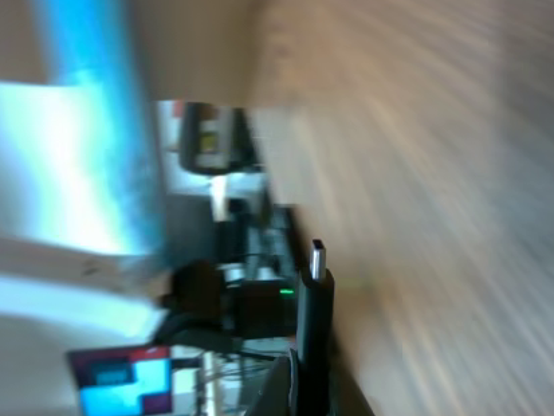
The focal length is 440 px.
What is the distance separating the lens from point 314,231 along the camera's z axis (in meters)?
0.469

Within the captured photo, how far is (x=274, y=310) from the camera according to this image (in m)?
0.445

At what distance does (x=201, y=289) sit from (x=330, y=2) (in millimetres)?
305

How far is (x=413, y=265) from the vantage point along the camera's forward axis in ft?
0.888

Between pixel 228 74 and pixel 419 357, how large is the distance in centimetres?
67.7

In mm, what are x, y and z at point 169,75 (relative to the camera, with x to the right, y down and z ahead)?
(-192, -240, 813)

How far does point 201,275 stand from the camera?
0.451 meters

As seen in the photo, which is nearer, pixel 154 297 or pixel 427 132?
pixel 427 132

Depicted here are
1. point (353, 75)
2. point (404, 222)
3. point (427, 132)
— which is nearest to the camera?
point (427, 132)

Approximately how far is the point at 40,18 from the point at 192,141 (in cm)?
108.1

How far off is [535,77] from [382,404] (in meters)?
0.248

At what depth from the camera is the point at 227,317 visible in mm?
435

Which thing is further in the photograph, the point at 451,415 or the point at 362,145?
the point at 362,145

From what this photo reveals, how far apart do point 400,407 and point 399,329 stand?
54 mm

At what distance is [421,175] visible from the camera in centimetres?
26.1

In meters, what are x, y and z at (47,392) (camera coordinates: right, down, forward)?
(-1.815, 1.470, 3.562)

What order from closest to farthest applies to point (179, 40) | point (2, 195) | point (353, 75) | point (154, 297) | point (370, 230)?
point (370, 230)
point (353, 75)
point (154, 297)
point (179, 40)
point (2, 195)

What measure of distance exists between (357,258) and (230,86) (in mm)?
573

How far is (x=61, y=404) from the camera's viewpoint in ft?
11.874

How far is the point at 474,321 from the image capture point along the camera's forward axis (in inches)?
8.41

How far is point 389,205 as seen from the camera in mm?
303

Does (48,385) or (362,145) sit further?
(48,385)

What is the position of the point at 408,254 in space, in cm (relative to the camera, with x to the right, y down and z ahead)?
(8.6, 3.0, 27.8)
